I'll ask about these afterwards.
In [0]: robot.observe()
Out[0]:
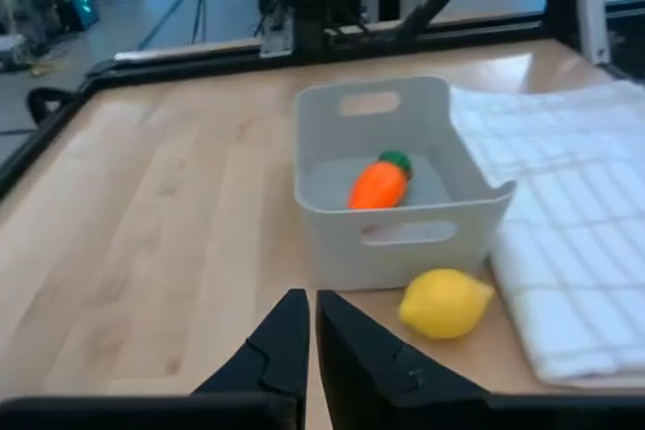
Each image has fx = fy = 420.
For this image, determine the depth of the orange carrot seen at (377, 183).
13.5 in
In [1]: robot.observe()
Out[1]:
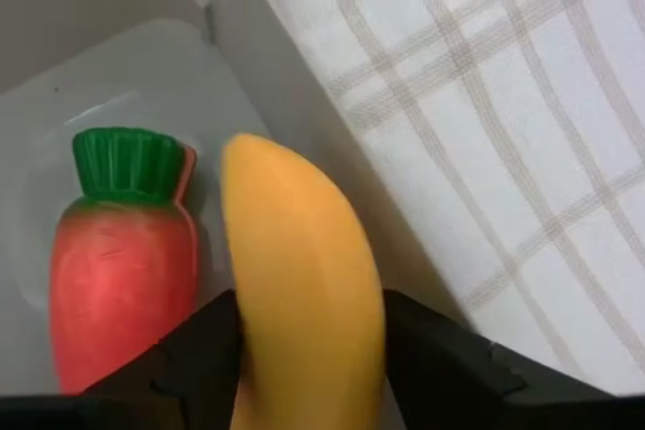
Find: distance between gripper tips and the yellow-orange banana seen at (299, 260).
1.5 in
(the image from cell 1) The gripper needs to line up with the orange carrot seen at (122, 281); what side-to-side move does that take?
1.8 in to the left
